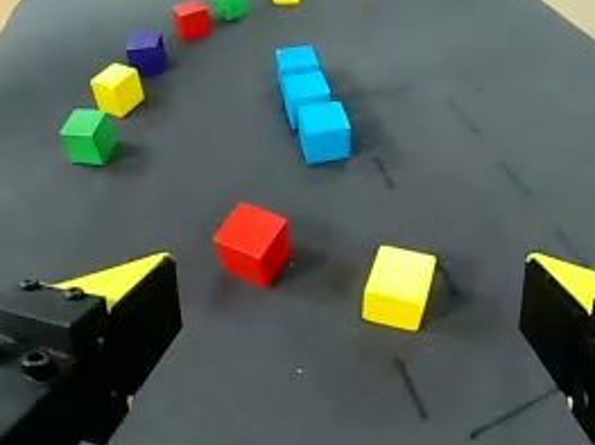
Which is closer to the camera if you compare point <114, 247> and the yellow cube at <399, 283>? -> The yellow cube at <399, 283>.
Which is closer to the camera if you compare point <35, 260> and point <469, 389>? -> Point <469, 389>.
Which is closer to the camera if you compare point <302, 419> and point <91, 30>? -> Point <302, 419>.
